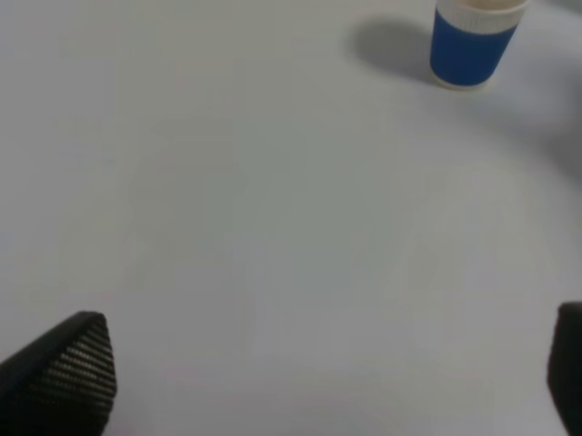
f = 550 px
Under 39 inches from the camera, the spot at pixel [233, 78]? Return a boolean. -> True
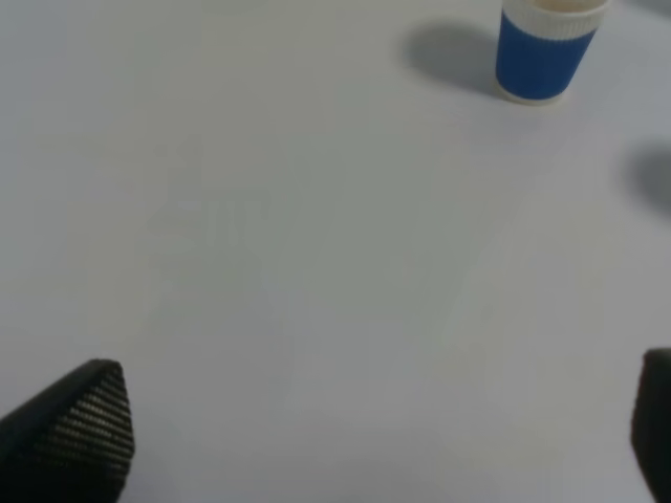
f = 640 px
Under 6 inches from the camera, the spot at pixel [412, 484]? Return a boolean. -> False
